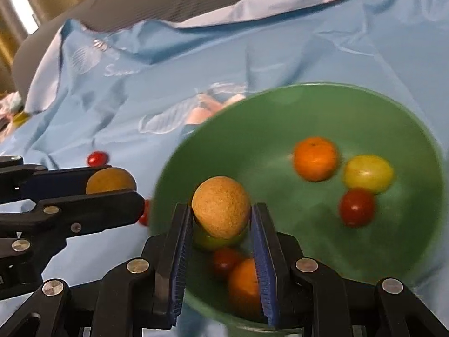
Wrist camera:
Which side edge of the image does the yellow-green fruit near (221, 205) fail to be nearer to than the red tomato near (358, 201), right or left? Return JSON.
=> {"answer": "right"}
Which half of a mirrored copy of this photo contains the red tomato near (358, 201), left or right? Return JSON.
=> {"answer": "left"}
